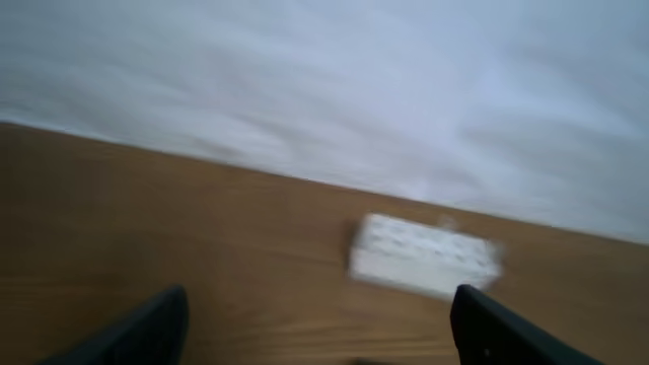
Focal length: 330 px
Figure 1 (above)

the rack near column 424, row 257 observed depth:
17.1 inches
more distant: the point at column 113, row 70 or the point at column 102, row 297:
the point at column 113, row 70
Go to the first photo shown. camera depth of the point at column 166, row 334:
3.4 inches
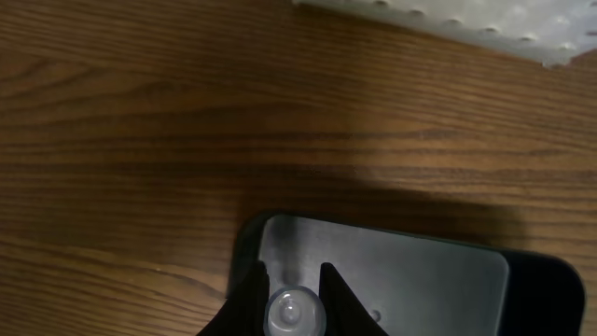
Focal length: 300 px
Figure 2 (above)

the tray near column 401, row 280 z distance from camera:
7.9 inches
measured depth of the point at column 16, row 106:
8.1 inches
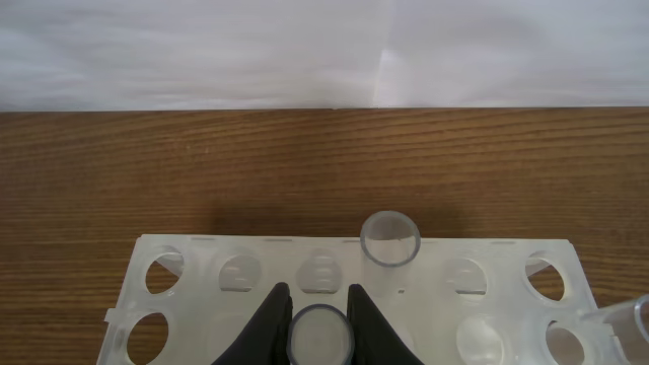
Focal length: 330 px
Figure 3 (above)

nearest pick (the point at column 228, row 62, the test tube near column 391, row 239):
the test tube near column 391, row 239
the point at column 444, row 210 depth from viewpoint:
9.6 inches
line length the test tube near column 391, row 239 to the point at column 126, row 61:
9.7 inches
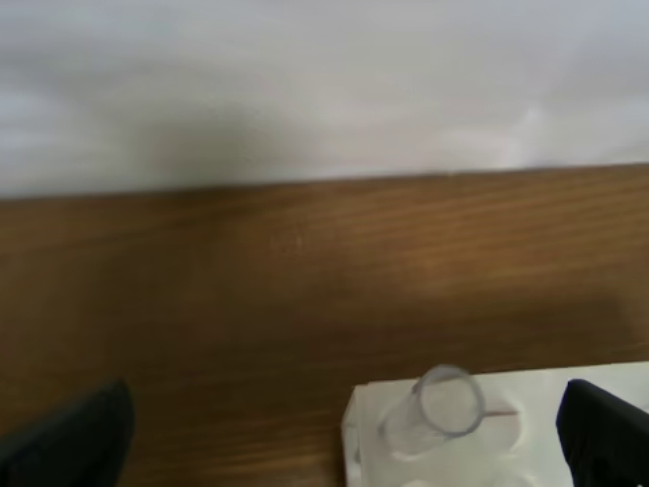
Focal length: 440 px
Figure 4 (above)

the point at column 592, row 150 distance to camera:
11.7 inches
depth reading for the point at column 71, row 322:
9.7 inches
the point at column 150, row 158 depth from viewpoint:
10.6 inches
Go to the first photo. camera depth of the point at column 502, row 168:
22.5 inches
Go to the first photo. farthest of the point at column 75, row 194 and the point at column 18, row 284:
the point at column 75, row 194
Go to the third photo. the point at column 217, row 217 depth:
9.6 inches
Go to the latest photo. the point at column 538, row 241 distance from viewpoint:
11.0 inches
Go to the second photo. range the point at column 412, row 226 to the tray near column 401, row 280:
1.5 inches
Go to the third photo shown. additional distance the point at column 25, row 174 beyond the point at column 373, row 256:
5.5 inches
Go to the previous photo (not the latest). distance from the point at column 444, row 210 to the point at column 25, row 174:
13.3 inches
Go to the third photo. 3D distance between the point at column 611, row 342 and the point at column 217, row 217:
8.7 inches
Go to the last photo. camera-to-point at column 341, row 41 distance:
8.1 inches
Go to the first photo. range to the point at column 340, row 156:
22.8 inches
